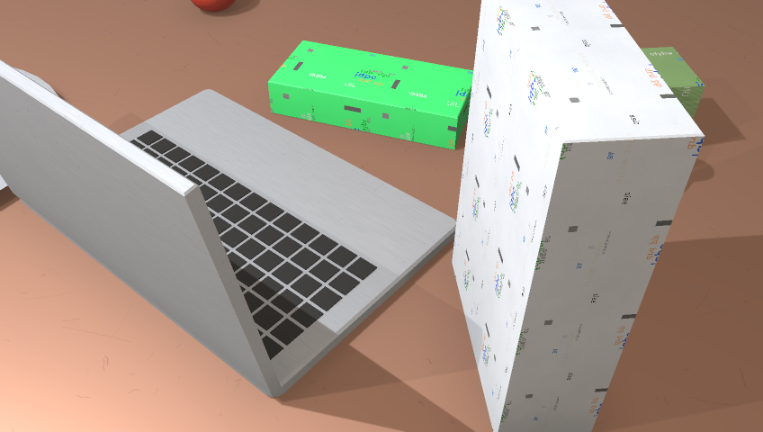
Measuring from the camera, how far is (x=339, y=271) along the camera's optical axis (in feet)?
1.71

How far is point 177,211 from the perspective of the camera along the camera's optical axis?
326 mm

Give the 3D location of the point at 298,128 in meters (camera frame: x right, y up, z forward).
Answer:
(-0.078, 0.082, 0.673)

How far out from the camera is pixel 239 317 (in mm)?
380

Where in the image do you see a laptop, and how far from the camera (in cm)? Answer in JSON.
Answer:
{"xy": [263, 205], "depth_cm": 57.3}

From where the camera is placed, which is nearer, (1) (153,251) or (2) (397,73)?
(1) (153,251)

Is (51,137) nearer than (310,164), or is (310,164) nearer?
(51,137)

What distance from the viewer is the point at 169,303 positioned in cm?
46.7

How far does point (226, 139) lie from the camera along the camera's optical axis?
2.096 feet

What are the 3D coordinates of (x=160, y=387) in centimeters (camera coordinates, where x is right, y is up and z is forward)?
(-14.1, -10.9, 46.0)

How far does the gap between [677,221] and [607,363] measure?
23.8 cm

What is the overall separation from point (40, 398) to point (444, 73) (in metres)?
0.44

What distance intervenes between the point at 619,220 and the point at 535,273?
1.76 inches

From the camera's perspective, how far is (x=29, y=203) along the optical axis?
569 mm

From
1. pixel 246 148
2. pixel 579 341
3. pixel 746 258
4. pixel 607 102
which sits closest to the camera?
pixel 607 102

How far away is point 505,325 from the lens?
39.4 cm

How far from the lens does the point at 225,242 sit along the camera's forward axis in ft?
1.77

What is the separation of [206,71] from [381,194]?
276mm
